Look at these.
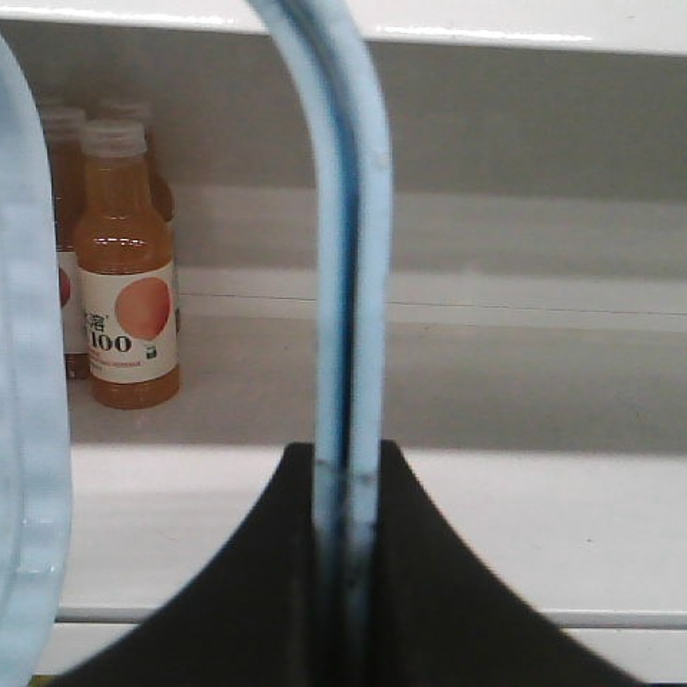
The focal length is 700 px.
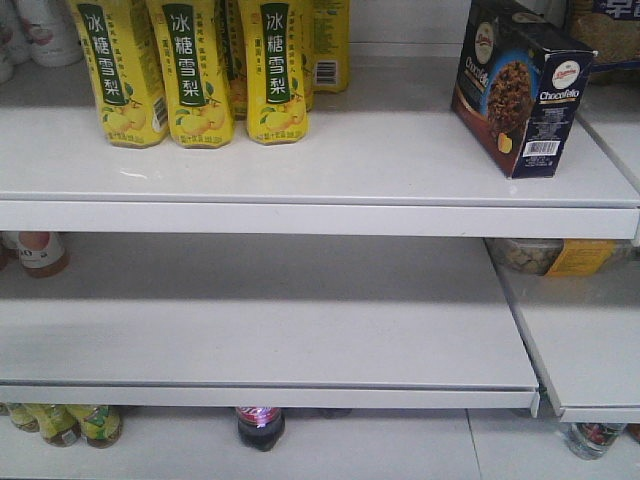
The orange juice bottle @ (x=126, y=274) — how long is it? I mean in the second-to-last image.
206 mm end to end.

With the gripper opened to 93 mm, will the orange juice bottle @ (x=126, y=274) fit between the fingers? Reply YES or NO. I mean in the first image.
YES.

